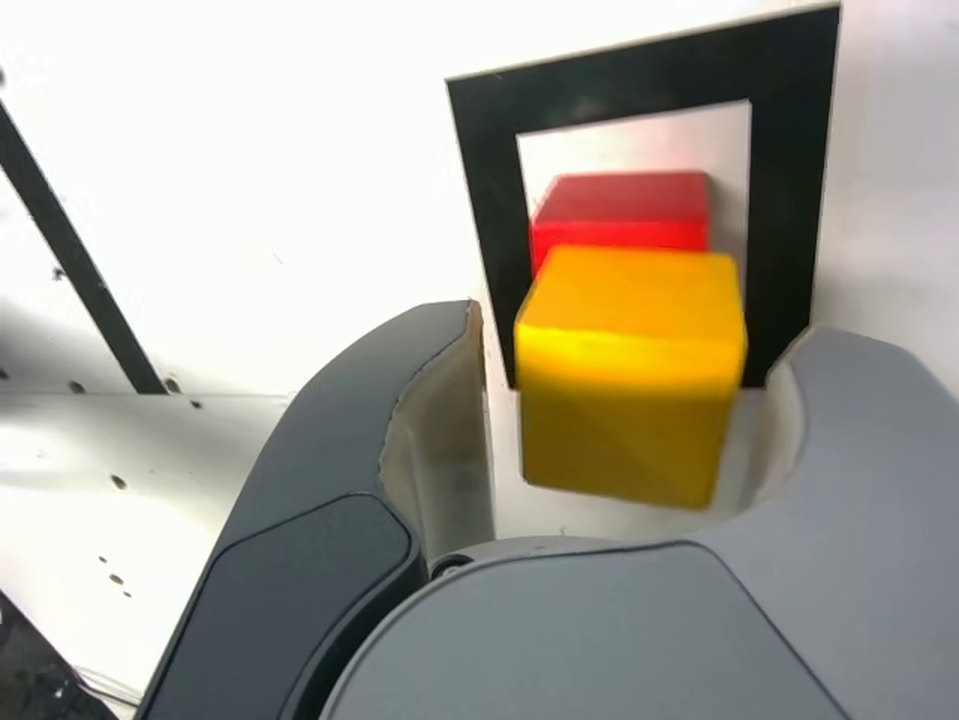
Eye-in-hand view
Q: how wide would u say the yellow cube near <631, 336> is
(in cm) Round it. Spell it out.
A: four centimetres
Q: nearer the camera? the yellow cube near <631, 336> or the black strip near <45, 201>
A: the yellow cube
